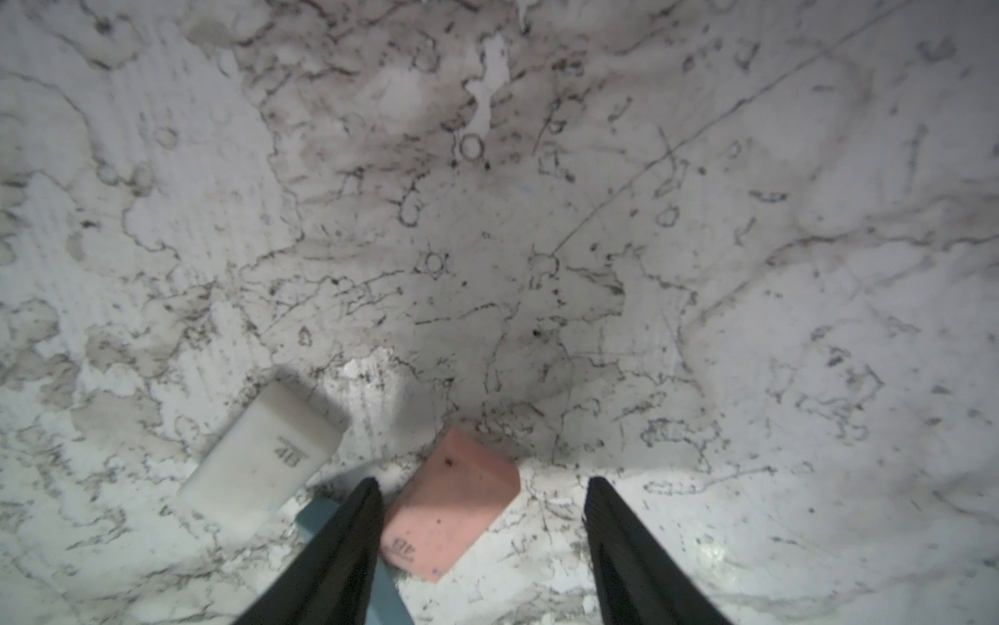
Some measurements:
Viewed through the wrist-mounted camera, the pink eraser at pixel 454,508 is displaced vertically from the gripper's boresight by 8 millimetres down.
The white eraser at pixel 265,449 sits 63 millimetres from the gripper's fingertips.
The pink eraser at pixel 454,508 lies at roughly 103 millimetres from the camera.
